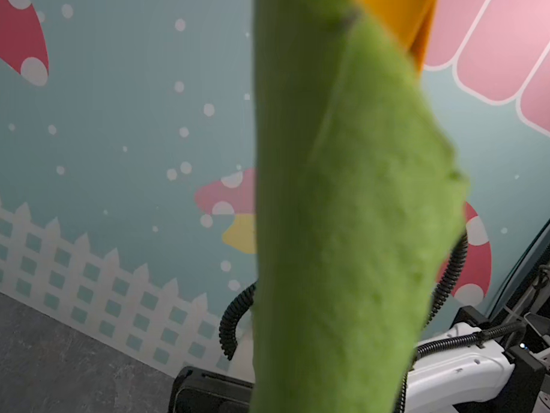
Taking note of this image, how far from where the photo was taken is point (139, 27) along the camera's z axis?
628mm

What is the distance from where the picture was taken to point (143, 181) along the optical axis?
684mm

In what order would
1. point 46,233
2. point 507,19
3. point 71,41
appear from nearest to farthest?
point 507,19 → point 71,41 → point 46,233

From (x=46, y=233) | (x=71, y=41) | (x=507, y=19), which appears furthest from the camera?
(x=46, y=233)

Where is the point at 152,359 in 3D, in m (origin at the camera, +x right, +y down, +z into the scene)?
(-0.247, 0.288, 0.769)

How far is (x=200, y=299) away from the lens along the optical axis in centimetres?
72.8

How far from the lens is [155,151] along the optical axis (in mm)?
671

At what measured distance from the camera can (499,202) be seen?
65.8cm

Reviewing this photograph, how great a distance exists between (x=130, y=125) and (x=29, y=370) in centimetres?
40.0

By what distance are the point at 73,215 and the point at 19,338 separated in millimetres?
216

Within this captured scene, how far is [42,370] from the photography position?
23.64 inches

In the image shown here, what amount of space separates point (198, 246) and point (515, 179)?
20.22 inches

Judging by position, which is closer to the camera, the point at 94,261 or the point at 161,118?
the point at 161,118

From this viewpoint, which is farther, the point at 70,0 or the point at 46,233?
the point at 46,233

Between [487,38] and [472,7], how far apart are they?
4.5cm

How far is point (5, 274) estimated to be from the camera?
750 millimetres

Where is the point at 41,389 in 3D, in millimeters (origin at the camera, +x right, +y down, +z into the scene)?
(-359, 262, 571)

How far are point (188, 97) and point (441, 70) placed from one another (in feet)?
1.230

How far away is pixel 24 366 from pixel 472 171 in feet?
2.469

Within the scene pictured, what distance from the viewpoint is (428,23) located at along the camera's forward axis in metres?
0.069

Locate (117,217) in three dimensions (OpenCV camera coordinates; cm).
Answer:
(-28.2, 2.1, 70.4)

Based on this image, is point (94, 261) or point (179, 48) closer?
point (179, 48)

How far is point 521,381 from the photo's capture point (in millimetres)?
418
